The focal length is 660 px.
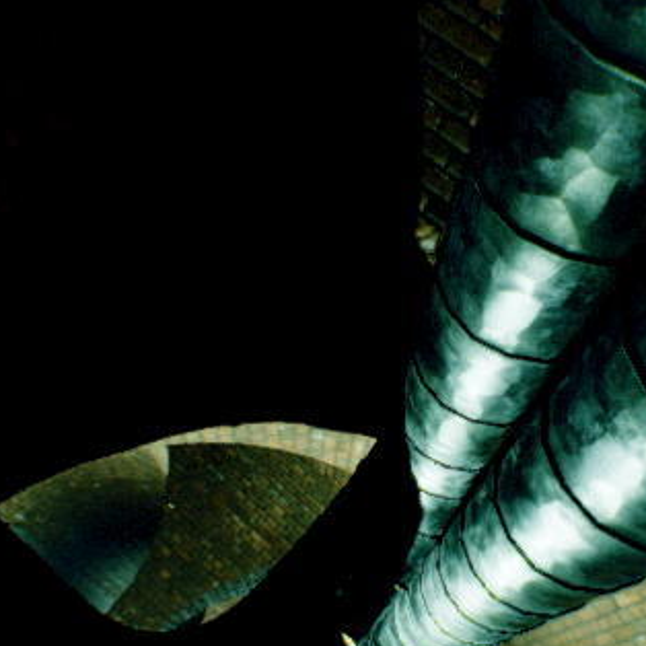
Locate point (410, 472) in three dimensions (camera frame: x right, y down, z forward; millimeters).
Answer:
(436, 723, 3083)

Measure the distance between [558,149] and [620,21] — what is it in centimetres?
29

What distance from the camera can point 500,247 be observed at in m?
1.73

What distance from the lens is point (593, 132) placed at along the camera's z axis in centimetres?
133

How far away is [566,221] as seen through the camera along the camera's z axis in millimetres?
1521

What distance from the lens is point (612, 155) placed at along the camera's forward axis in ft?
4.38

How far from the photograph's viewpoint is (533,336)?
191 centimetres

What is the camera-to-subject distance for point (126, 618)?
7386 millimetres

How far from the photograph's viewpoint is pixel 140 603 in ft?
24.4

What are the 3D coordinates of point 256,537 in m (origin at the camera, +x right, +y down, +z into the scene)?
(-0.69, 2.39, 7.28)

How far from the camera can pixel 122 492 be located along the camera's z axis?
15.4m

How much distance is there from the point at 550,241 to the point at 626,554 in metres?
0.83

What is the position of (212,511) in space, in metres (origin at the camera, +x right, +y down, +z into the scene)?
(-1.17, 2.14, 7.51)

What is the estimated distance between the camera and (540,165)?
1.47m

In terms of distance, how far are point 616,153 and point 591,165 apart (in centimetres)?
6

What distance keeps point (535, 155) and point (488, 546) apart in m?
1.38
